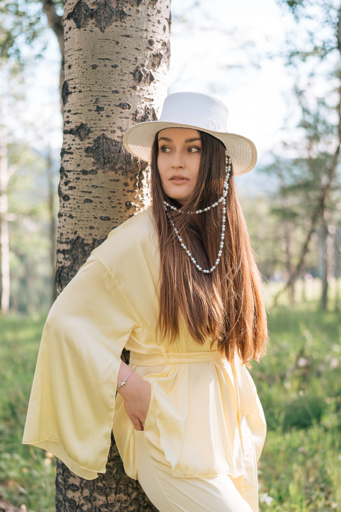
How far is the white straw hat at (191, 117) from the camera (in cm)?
125.5
